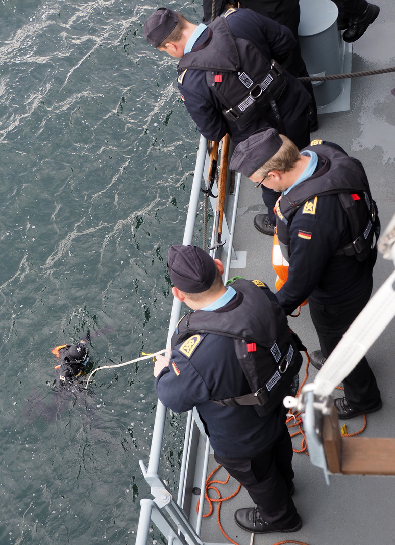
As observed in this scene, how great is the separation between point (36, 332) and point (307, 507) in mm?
4104

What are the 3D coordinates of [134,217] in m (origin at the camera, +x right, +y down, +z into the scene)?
(-0.86, -0.75, 6.95)

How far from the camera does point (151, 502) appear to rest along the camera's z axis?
6.89 ft

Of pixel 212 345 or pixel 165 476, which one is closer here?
pixel 212 345

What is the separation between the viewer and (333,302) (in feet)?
8.83

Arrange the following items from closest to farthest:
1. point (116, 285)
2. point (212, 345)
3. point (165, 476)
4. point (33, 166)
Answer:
point (212, 345) < point (165, 476) < point (116, 285) < point (33, 166)

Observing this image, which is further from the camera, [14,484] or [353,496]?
[14,484]

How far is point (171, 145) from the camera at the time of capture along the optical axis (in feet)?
25.1

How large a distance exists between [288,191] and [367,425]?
65.4 inches

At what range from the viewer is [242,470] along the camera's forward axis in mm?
2455

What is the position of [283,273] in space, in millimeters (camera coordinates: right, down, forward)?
(569, 8, 3357)

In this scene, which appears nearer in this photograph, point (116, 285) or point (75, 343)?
point (75, 343)

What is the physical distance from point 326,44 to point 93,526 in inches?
199

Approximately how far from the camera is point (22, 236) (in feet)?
22.9

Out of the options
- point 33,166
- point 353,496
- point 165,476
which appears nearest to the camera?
point 353,496

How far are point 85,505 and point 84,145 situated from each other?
5129mm

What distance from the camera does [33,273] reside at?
21.7ft

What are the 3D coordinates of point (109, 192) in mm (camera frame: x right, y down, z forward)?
(-1261, -1146, 7266)

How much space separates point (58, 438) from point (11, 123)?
16.9 ft

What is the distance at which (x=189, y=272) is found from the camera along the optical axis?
2021mm

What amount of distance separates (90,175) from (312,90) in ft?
12.1

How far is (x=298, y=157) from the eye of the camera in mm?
2375

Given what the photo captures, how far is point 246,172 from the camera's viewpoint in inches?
93.0
